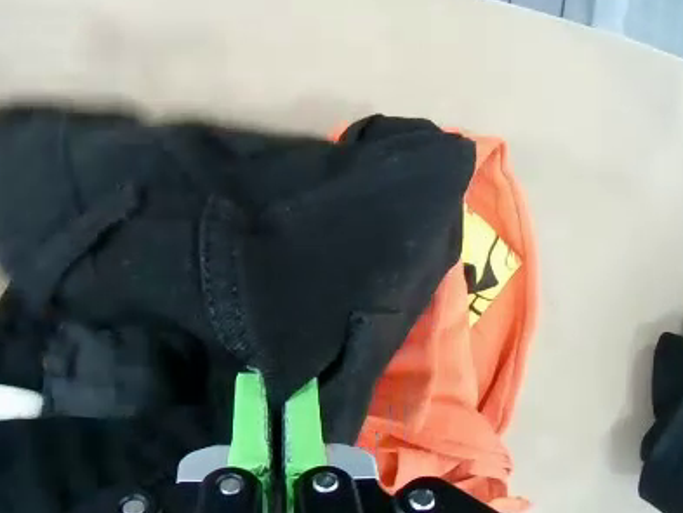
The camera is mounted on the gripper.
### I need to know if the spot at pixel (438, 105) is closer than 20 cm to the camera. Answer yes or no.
No

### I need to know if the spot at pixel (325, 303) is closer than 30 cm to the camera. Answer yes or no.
Yes

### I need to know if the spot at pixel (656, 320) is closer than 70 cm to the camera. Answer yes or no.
Yes

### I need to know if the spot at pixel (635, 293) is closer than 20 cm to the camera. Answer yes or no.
No

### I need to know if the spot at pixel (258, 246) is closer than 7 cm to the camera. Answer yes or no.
No

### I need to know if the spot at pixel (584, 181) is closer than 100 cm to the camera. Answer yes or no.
Yes

